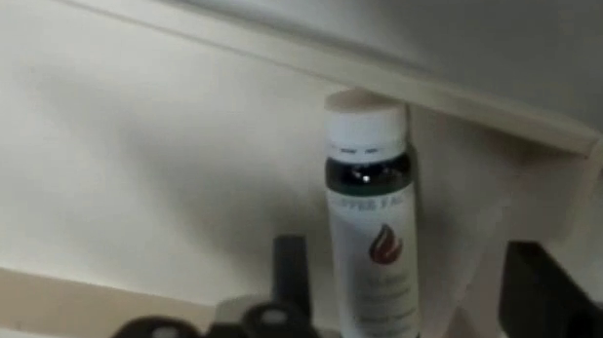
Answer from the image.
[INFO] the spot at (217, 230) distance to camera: 0.207 metres
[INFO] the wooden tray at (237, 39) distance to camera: 0.163 metres
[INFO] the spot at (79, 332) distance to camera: 0.191 metres
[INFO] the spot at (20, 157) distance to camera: 0.189 metres
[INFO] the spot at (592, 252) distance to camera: 0.234 metres
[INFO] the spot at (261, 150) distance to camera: 0.200 metres
